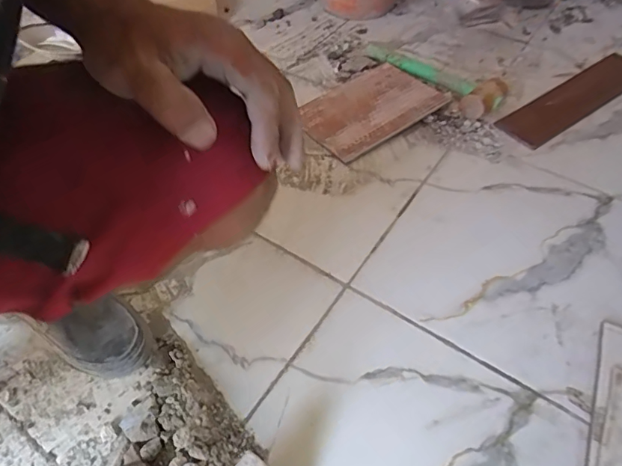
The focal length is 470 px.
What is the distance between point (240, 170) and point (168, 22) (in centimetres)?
9.5

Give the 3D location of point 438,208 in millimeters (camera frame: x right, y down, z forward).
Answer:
(212, -43, 816)

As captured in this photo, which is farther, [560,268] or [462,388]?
[560,268]

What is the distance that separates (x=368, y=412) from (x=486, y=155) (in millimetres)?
547

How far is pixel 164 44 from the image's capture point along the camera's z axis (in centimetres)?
25.5

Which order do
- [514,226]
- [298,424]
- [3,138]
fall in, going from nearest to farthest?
[3,138] → [298,424] → [514,226]

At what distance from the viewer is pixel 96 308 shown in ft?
2.07

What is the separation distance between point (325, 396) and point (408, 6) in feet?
3.70

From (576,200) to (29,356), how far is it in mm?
881

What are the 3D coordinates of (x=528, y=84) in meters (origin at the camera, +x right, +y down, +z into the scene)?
(0.492, -0.340, 1.113)

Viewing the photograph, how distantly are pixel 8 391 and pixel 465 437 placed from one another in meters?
0.57

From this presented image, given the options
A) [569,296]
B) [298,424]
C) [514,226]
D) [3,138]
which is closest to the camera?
[3,138]

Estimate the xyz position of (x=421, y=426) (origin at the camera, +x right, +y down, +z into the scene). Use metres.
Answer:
(0.129, 0.230, 0.583)

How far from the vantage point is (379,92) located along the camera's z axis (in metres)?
1.01

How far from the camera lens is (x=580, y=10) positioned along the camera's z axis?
134.6 centimetres

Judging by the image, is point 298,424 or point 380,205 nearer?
point 298,424

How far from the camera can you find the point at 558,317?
2.231 feet

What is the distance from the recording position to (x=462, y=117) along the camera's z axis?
0.97m

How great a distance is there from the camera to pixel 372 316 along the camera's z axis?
0.68 metres

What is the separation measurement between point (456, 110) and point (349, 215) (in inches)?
15.23

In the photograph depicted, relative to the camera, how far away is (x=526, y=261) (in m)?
0.73

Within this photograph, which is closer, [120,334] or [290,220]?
[120,334]

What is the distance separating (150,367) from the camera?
606 mm
